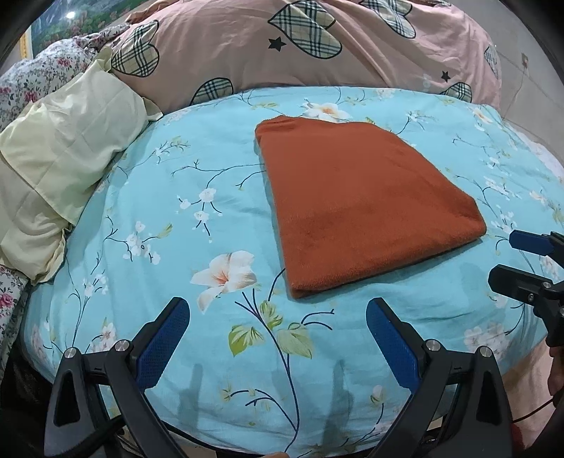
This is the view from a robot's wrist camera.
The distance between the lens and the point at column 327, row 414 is 4.7 inches.
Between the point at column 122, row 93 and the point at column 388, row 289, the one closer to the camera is the point at column 388, row 289.
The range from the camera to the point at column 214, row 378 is 5.5 inches.
